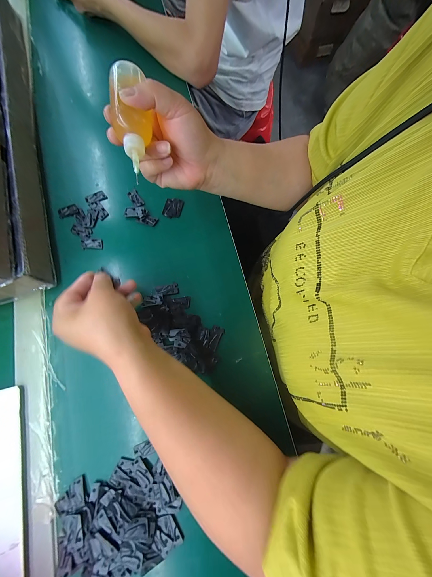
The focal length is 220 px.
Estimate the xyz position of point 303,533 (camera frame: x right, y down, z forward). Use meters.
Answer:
(0.056, 0.158, 0.139)

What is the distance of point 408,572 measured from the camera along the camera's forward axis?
0.341ft

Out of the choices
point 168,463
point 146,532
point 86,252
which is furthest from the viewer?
point 86,252

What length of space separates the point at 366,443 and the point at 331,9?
6.058 feet

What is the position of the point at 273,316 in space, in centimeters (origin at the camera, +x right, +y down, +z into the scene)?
(7.0, 3.4, 26.1)

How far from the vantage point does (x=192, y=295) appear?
33.1cm

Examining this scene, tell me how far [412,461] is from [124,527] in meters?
0.299

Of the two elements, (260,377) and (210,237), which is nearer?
(260,377)

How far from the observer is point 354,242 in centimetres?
18.9

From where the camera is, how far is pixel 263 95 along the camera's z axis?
2.060 feet

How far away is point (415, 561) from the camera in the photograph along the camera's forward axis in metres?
0.103

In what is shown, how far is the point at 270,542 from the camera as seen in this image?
15.1 centimetres

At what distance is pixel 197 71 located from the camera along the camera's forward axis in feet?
1.306

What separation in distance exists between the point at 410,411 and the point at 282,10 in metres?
0.783

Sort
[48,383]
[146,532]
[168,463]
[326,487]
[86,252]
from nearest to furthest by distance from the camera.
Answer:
[326,487] < [168,463] < [146,532] < [48,383] < [86,252]

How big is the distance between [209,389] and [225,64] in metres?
0.760

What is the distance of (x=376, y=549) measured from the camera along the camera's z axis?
0.117 metres

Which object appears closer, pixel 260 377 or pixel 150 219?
pixel 260 377

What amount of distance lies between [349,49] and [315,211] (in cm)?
140.5

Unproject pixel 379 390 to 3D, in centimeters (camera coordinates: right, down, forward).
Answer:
(11.0, 6.9, 14.5)

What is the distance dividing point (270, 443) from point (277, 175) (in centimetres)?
32.2

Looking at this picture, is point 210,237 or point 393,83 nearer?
point 393,83

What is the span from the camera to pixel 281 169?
0.290 m
